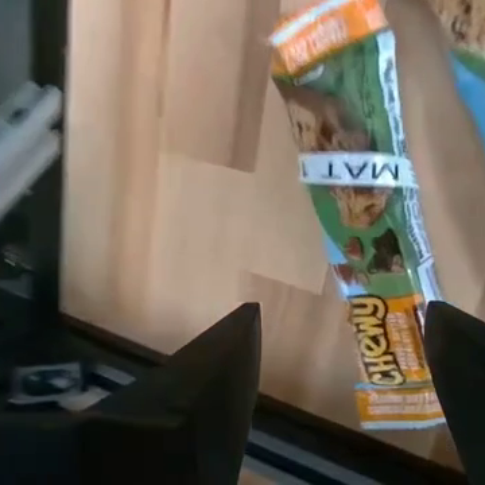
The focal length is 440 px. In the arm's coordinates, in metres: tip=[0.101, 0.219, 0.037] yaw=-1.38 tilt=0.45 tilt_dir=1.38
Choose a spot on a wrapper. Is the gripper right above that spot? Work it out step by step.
Wrapper: pixel (332, 41)
Where the gripper would land: (366, 294)
Gap right in the image ~ -0.013 m
Gap up in the image ~ 0.072 m
Image right, in the arm's axes = (cos(yaw), sin(yaw)) = (cos(-1.38), sin(-1.38)) = (0.190, -0.982)
Image up, in the arm's axes = (-sin(yaw), cos(yaw)) = (0.982, 0.190)
Move = gap right * image right + gap up * image up = -0.013 * (0.190, -0.982) + 0.072 * (0.982, 0.190) = (0.068, 0.026) m
New position = tip + move = (0.101, 0.219) + (0.068, 0.026) = (0.169, 0.245) m
Length of the move = sqrt(0.068**2 + 0.026**2) = 0.073 m
Lined up (within 0.02 m)? 0.073 >= 0.02, so no
